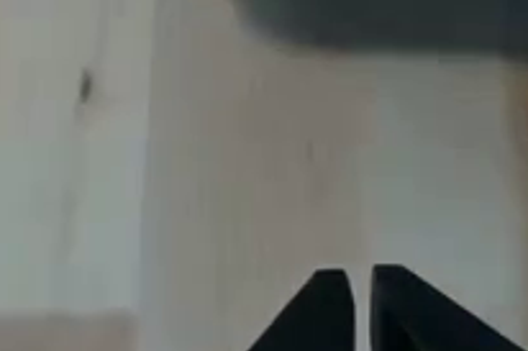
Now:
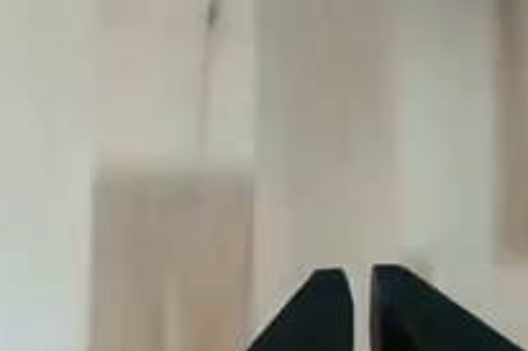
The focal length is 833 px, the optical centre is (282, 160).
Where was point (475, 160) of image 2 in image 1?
[488, 285]
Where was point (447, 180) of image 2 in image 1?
hidden
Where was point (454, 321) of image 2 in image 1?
on the gripper
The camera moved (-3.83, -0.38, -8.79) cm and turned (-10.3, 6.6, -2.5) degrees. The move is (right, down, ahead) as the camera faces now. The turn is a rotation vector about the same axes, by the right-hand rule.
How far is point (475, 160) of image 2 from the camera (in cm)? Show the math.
Same point in image 1: (488, 285)
Lens distortion: small
Without the rotation = (488, 285) rotated by (10.3, -6.6, 2.5) degrees = (384, 140)
Disparity in x = 384 - 475 = -91 px
Pixels from centre = 384 - 282 = 102 px
Depth = (focal length * move right - pixels from centre * move ahead) / disparity = (833 * (-3.83) - 102 * (-8.79)) / (-91) = (-3190.39 - (-896.58)) / (-91) = -2293.81 / (-91) = 25.2 cm
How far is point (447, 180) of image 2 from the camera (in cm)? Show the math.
Same point in image 1: hidden, so can't triangulate
Estimated depth: about 25.0 cm
